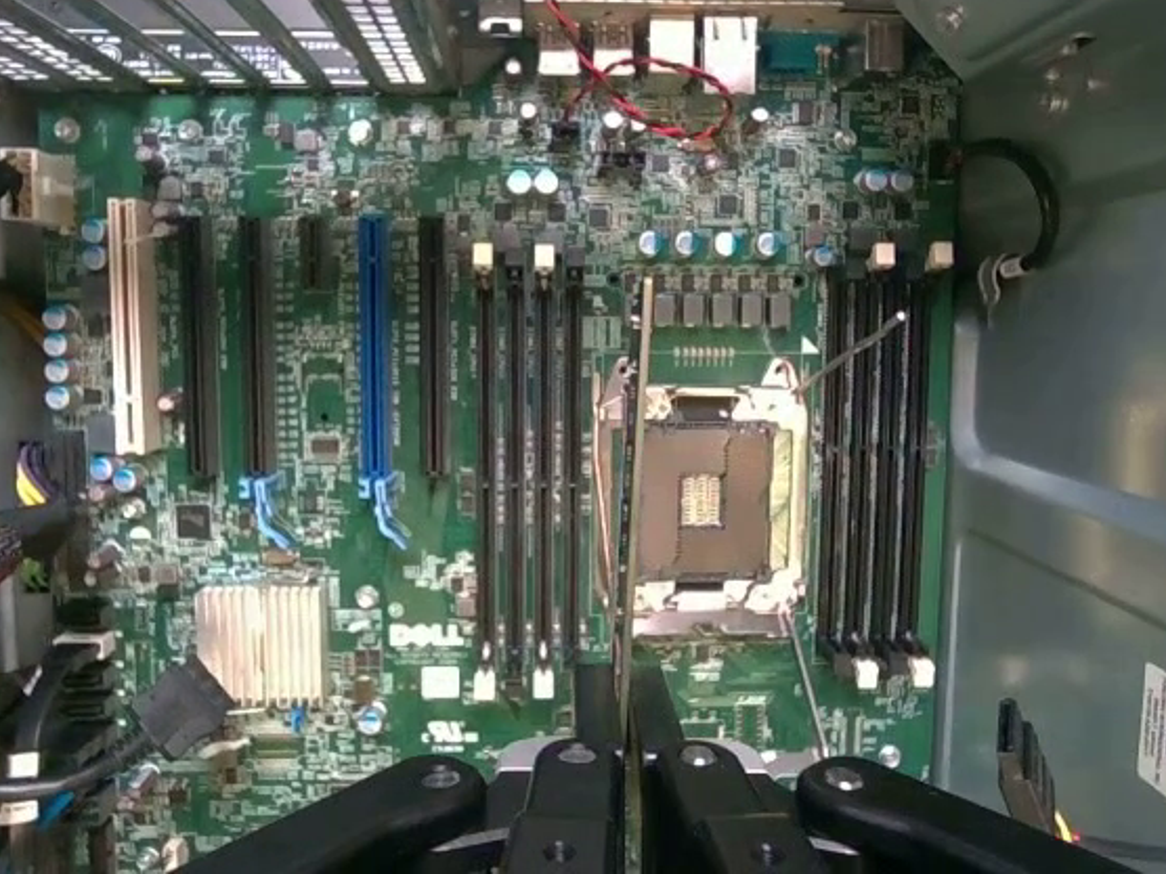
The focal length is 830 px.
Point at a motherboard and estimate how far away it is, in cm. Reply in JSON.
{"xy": [347, 319], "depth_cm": 29.6}
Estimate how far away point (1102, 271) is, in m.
0.23
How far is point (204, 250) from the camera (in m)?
0.29
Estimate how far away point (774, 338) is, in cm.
30.2
